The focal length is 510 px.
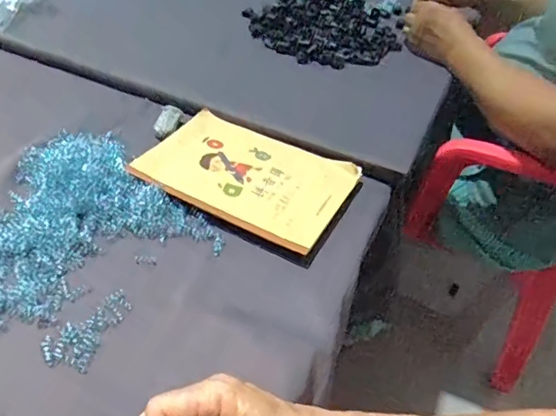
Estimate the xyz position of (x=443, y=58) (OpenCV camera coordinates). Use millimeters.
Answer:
(252, -228, 770)

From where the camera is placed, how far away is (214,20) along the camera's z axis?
1512 mm

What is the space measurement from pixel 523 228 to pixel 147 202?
53.4 cm

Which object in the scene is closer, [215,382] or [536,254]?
[215,382]

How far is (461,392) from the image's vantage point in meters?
1.003

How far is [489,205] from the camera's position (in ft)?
2.407

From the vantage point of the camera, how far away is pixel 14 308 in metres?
0.401

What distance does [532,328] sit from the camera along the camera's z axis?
0.914 metres

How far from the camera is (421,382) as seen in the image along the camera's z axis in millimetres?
1010

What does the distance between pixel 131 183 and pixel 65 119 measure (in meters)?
0.215

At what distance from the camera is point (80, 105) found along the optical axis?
0.653 meters

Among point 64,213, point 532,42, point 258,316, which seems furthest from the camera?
point 532,42

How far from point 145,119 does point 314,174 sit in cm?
24.0

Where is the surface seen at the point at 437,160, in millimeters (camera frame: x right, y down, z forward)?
(226, -67, 715)

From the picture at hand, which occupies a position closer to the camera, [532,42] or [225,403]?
[225,403]

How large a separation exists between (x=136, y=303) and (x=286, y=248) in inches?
5.57

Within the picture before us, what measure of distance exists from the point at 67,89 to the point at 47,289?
33.9 cm

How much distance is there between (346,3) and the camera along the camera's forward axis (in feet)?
2.786

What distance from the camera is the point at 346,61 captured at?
2.449ft

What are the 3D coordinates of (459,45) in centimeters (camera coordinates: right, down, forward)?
(27.0, -24.2, 75.2)

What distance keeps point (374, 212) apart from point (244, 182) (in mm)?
155

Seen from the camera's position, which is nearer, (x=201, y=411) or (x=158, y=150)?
(x=201, y=411)

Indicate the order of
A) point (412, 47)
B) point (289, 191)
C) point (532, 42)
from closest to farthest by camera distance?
point (289, 191)
point (532, 42)
point (412, 47)
